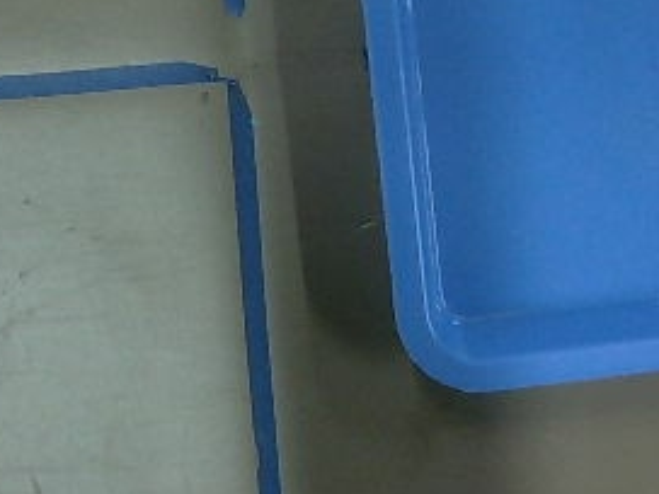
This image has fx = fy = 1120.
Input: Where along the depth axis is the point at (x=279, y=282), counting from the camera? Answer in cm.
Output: I'd estimate 50.8 centimetres.
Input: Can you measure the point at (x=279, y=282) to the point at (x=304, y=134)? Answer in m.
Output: Roughly 0.068 metres in a straight line.
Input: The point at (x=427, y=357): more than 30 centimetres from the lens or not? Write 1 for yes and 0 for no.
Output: 1
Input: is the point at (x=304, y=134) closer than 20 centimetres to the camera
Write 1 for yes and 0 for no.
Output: 0
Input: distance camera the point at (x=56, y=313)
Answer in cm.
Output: Maybe 50.2 centimetres.
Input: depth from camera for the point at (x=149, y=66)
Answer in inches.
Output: The camera is 19.0 inches from the point at (x=149, y=66).
